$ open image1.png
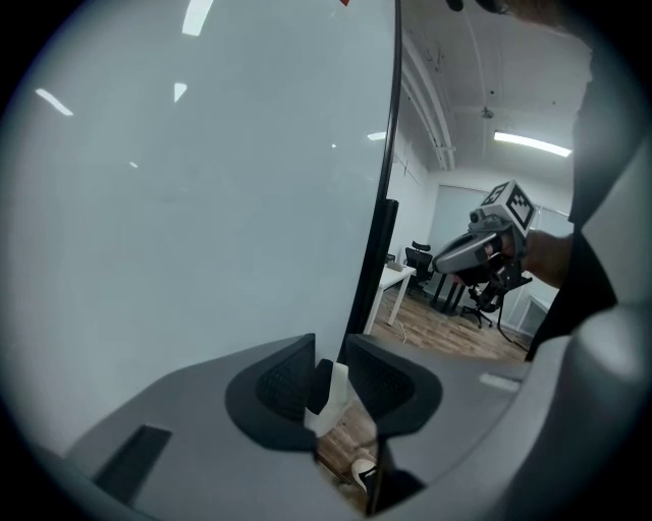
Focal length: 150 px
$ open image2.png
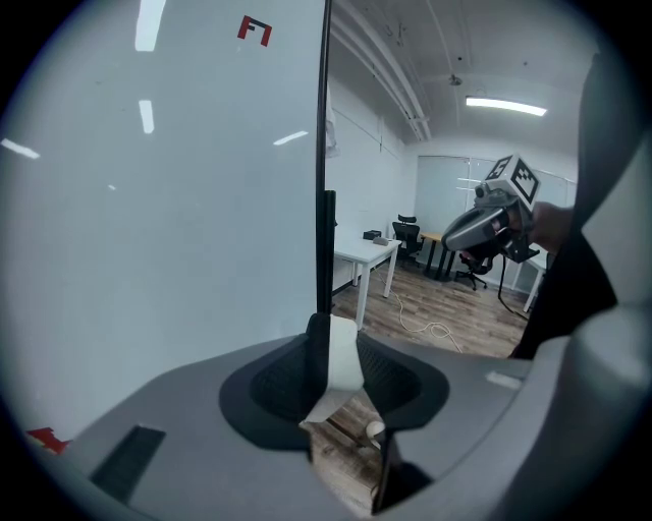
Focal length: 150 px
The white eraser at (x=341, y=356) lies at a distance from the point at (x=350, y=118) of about 2234 mm.
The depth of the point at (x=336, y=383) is 87 mm.
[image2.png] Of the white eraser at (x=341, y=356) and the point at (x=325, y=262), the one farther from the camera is the point at (x=325, y=262).
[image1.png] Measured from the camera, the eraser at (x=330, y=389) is 135 mm away.
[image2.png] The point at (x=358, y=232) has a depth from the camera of 2067 mm.
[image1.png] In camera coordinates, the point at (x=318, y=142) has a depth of 94 mm.
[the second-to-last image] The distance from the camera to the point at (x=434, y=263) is 211 mm.
